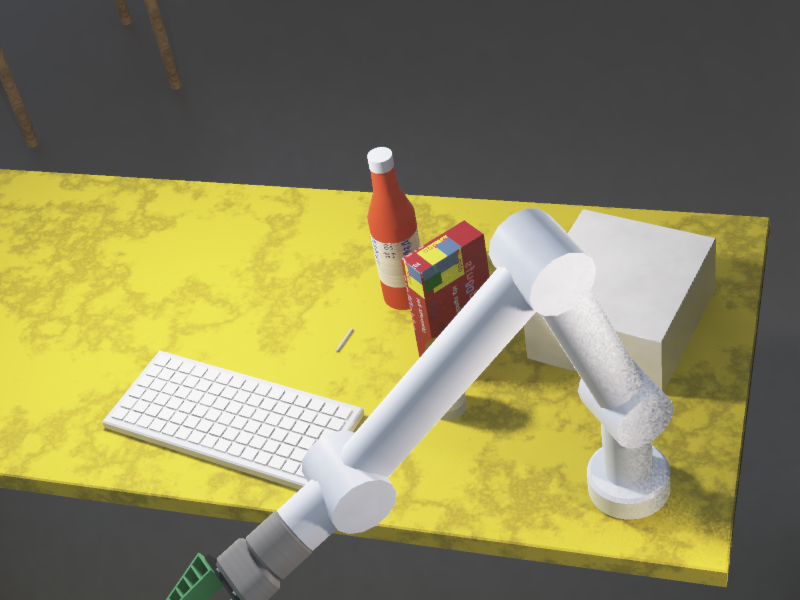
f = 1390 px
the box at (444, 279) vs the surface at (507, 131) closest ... the box at (444, 279)
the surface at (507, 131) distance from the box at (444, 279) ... 1.58 metres
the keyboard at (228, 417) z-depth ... 1.68 metres
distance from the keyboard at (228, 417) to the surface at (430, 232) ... 0.41 metres
